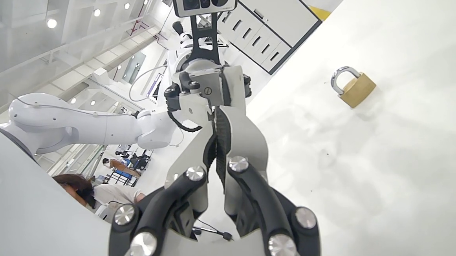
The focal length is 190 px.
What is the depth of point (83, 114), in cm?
48.0
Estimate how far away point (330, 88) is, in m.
0.35
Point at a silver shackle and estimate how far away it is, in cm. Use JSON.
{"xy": [348, 69], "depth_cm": 25.7}
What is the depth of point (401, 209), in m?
0.17
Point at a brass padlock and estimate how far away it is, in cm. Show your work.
Location: (354, 93)
Opposite edges: (339, 96), (361, 73)
Size in the image = √((361 − 339)² + (96 − 73)²) = 32 px
Real size ≈ 4.3 cm
Depth = focal length × real size ÷ size in the image = 190 × 4.3 ÷ 32 = 25.5 cm
